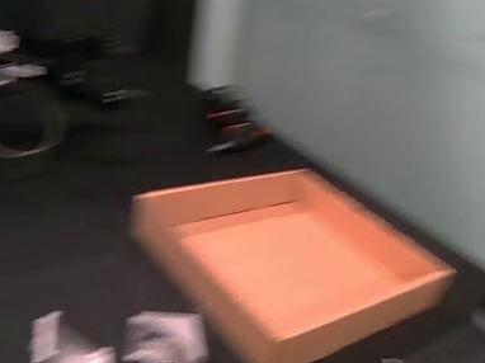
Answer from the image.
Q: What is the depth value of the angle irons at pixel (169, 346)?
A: Around 32.7 cm
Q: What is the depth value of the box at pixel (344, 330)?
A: Around 36.5 cm
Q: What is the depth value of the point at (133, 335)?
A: Around 34.6 cm
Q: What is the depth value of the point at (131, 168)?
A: Around 57.6 cm
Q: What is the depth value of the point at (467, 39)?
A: Around 79.6 cm
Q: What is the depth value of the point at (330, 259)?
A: Around 49.3 cm
